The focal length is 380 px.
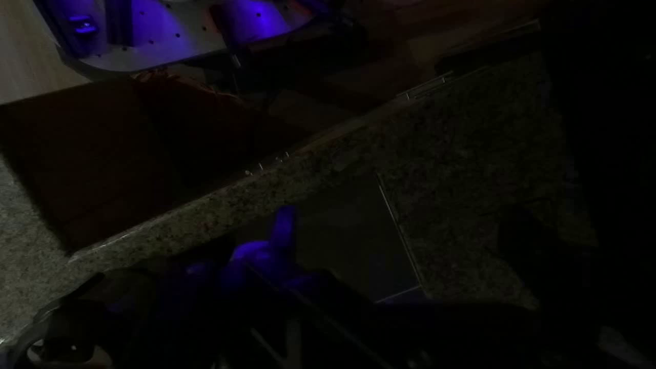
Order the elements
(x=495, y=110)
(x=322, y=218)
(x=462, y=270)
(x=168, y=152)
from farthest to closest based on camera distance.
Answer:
(x=168, y=152), (x=322, y=218), (x=462, y=270), (x=495, y=110)

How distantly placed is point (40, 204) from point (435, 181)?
877 millimetres

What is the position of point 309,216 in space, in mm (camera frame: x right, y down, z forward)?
(-56, 82, 1002)

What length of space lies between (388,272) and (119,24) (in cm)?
82.7

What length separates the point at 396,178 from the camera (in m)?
0.823

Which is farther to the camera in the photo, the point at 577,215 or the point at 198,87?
the point at 198,87

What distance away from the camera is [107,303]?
2.277 feet

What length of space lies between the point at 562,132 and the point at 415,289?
0.526 metres

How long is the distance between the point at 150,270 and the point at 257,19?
2.048ft

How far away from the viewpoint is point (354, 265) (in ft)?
3.413

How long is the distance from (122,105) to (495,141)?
1.223m

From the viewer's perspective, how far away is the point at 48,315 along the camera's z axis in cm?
66.3

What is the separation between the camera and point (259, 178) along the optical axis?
2.688 feet

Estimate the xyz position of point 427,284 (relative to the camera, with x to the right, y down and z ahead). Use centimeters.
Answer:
(23.0, 23.4, 88.7)

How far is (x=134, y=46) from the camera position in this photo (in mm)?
523

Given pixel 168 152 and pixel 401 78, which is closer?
pixel 401 78

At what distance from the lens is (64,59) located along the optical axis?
532 mm

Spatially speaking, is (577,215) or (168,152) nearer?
(577,215)

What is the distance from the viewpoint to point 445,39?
4.329ft

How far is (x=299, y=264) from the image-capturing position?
41.27 inches

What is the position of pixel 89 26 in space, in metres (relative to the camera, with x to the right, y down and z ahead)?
(-0.322, -0.213, 0.503)

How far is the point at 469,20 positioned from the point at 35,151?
4.344ft

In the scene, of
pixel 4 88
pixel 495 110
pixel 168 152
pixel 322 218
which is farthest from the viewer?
pixel 168 152
